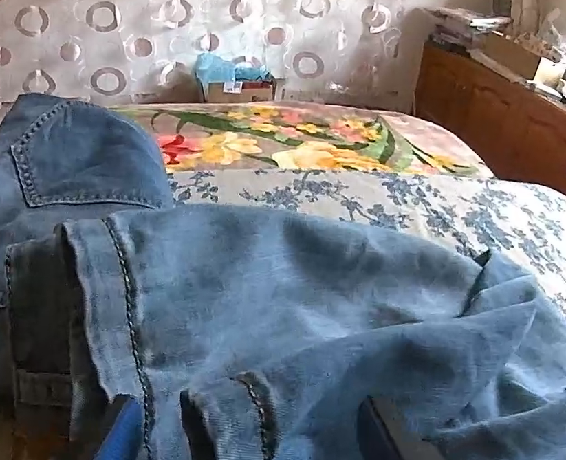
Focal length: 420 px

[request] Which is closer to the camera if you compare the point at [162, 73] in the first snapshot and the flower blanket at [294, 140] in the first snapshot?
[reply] the flower blanket at [294, 140] in the first snapshot
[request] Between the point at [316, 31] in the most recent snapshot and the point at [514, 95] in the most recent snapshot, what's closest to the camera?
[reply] the point at [514, 95] in the most recent snapshot
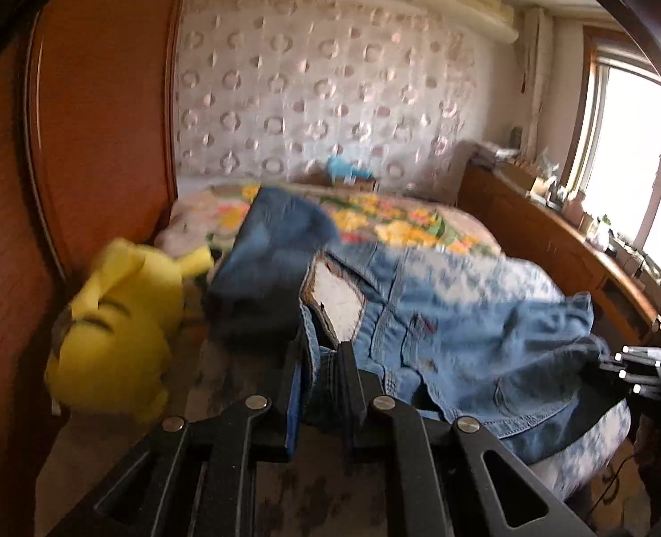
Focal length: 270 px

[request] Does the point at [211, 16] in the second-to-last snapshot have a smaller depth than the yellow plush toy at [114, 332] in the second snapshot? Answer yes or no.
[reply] no
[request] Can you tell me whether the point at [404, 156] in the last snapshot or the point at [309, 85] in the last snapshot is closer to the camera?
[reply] the point at [309, 85] in the last snapshot
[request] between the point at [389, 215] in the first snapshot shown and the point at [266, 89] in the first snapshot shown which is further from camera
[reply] the point at [266, 89] in the first snapshot shown
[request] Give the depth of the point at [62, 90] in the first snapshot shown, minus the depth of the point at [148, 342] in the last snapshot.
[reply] 1.26 m
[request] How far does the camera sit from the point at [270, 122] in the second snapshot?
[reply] 1.62 m
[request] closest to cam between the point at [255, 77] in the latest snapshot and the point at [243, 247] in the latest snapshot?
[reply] the point at [243, 247] in the latest snapshot
